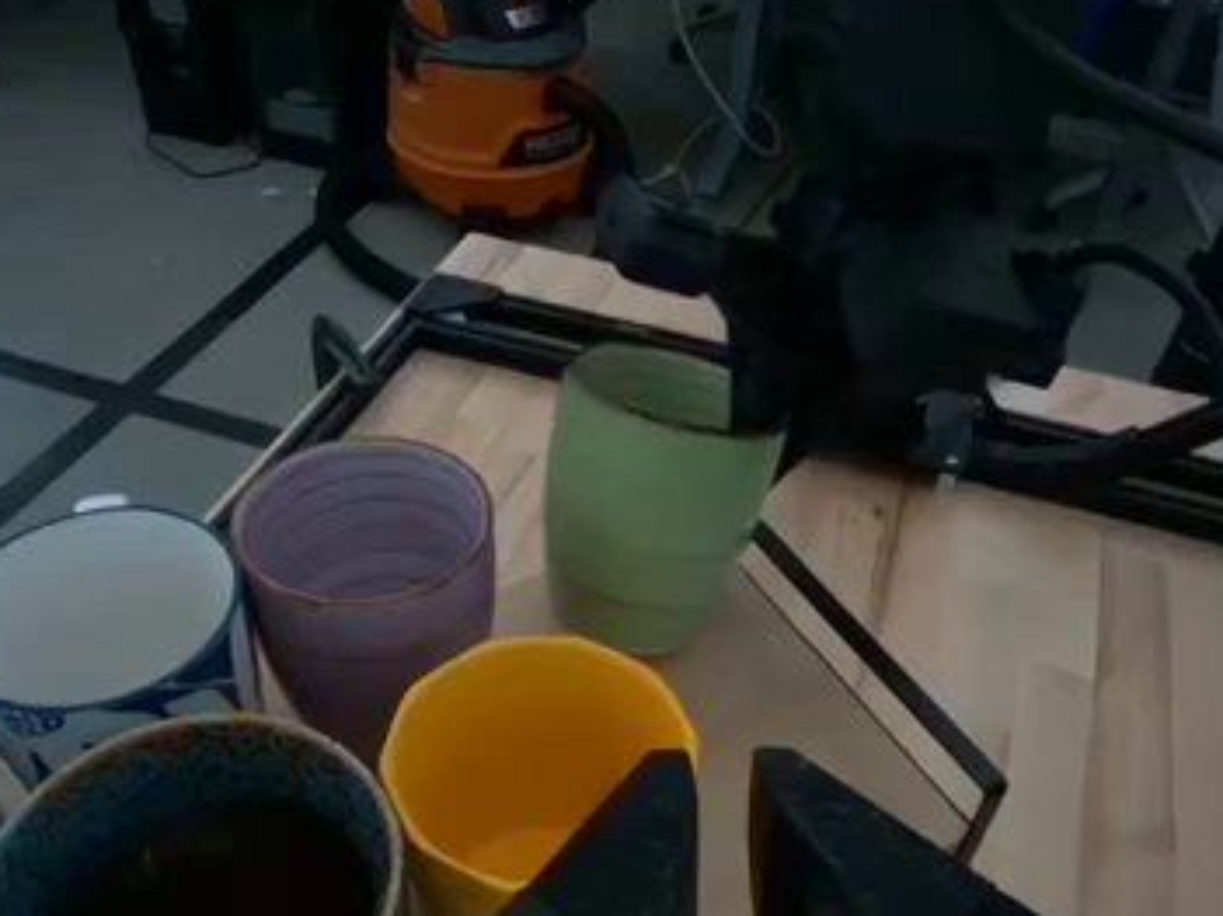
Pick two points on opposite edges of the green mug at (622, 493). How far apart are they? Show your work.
Actual size ≈ 8.0 cm
Endpoints: (546, 472), (750, 530)
Size in pixels = √((750 − 546)² + (530 − 472)²) = 212 px
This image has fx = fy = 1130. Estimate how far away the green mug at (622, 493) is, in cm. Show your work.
Depth = focal length × actual size / size in pixels = 1130 × 8.0 / 212 = 42.6 cm
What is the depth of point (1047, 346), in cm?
36.3
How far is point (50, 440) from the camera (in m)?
2.241
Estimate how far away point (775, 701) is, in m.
0.457
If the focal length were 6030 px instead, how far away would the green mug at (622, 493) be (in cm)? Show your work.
Depth = focal length × actual size / size in pixels = 6030 × 8.0 / 212 = 227.5 cm
